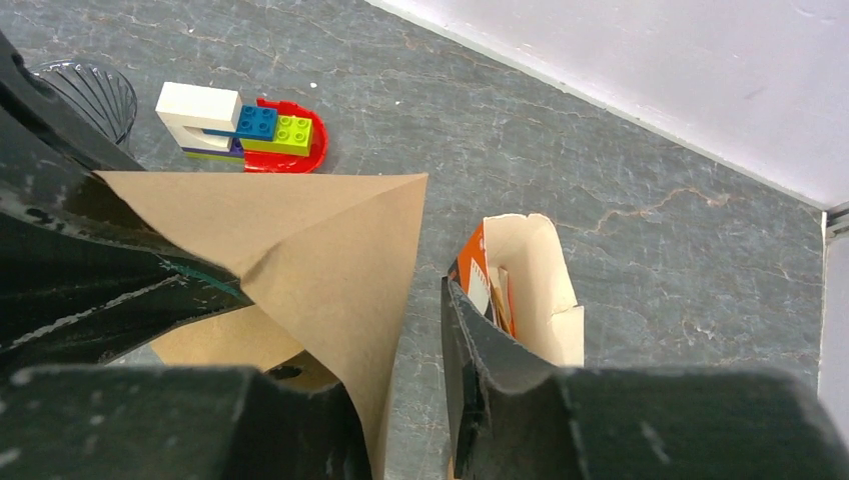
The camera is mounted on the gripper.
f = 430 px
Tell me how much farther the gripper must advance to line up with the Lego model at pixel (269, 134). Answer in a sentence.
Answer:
Only counting the approach direction, the Lego model at pixel (269, 134) is forward of the fingertip plane by 25.1 centimeters.
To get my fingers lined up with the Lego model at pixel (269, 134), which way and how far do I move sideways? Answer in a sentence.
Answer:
The left-right offset of the Lego model at pixel (269, 134) with respect to the end effector is 14.1 centimeters to the left.
